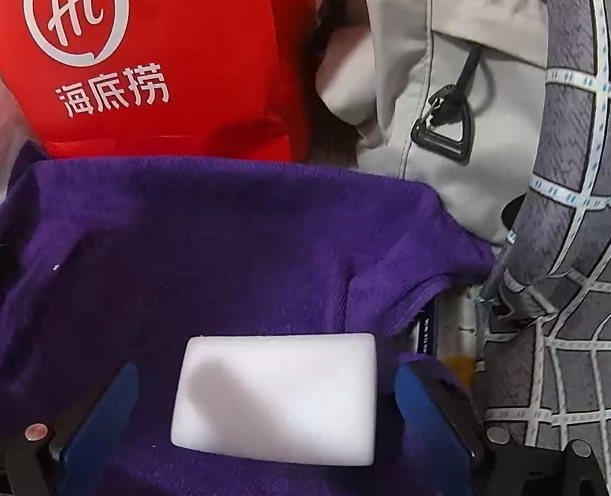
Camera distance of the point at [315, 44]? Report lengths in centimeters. ~19.4 cm
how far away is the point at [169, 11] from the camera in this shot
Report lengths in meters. ~0.129 m
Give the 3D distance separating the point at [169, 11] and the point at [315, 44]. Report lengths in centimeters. ~9.9 cm
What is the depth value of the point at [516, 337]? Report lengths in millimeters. ~131 mm
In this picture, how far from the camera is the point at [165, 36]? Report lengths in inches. ~5.6 in
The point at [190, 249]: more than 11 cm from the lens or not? Yes
